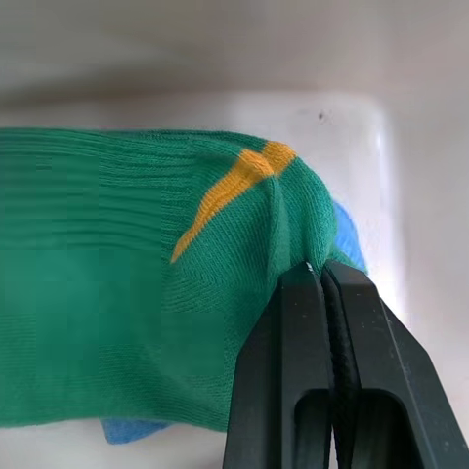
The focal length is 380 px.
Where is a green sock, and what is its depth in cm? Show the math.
Location: (101, 292)
Edges: (160, 420), (164, 131)
Span in pixels = √((164 - 160)² + (420 - 131)²) = 289 px
Actual span ≈ 9.3 cm
Distance from the camera = focal length × actual span / span in pixels = 380 × 9.3 / 289 = 12.2 cm
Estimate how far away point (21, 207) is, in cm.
12.2
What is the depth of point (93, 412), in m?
0.131
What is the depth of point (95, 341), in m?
0.127
